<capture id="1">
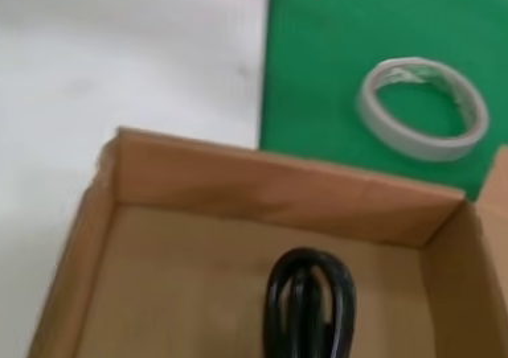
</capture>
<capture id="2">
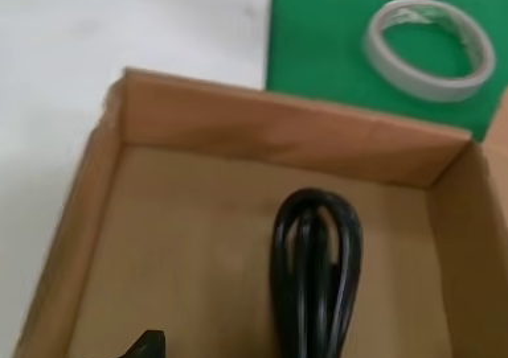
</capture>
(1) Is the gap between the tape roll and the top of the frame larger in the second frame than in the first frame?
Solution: no
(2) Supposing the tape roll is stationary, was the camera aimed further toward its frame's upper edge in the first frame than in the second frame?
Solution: yes
